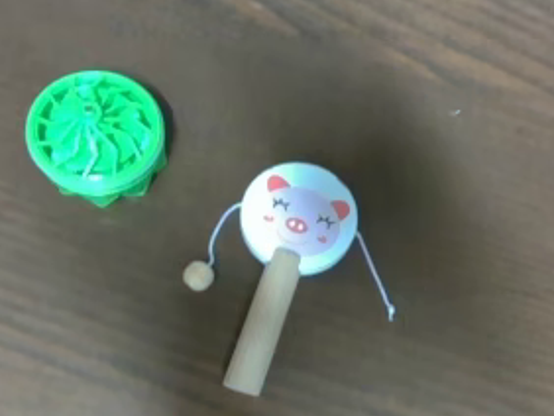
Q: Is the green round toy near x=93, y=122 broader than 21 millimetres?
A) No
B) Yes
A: B
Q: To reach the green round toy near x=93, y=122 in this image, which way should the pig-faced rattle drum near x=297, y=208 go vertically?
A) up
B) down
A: A
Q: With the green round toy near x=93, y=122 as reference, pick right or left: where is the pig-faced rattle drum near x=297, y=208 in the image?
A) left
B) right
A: B
